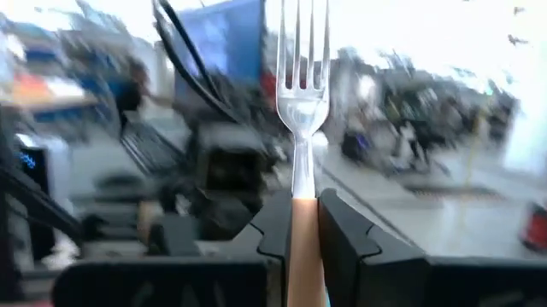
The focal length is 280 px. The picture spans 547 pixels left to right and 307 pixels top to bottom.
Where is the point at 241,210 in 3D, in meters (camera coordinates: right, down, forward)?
(-0.026, 0.041, 0.208)

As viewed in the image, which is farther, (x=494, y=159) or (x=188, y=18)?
(x=494, y=159)

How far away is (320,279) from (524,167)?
5.89m

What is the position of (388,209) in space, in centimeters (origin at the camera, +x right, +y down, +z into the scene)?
(136.9, 66.4, 337.6)

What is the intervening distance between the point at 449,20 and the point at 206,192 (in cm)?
539.5

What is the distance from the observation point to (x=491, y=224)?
3212 millimetres

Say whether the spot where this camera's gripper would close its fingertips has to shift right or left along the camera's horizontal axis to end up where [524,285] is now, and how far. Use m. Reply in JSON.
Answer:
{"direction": "right", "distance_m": 0.021}

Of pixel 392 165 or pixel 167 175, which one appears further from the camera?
pixel 392 165

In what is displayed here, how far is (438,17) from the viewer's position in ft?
14.18

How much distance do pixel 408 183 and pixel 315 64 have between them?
15.665 feet

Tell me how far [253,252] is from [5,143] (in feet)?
1.76

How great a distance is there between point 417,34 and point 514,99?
71.83 inches

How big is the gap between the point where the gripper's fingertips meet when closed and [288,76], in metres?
0.05

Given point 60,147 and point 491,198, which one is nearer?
point 60,147

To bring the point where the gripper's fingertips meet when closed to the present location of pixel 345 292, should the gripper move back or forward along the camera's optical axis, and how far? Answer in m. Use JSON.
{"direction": "back", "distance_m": 0.040}

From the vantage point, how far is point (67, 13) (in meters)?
3.43

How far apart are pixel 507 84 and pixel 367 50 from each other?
222.7 centimetres

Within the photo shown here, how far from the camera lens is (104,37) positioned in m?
3.53

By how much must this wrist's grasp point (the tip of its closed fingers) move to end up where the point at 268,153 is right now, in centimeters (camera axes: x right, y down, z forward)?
(-1.6, -2.0, 10.5)

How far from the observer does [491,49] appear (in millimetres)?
4285

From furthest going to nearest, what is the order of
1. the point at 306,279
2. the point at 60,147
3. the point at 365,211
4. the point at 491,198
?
the point at 491,198 > the point at 365,211 > the point at 60,147 > the point at 306,279

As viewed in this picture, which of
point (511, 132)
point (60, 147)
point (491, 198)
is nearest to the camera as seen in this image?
point (60, 147)

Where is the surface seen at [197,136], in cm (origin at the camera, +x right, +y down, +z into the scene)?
(-6.7, -1.6, 23.8)

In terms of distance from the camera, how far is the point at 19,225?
0.44 m

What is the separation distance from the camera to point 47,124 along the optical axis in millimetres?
3095

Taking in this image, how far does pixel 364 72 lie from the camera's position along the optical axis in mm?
4670

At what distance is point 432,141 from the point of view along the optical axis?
4761mm
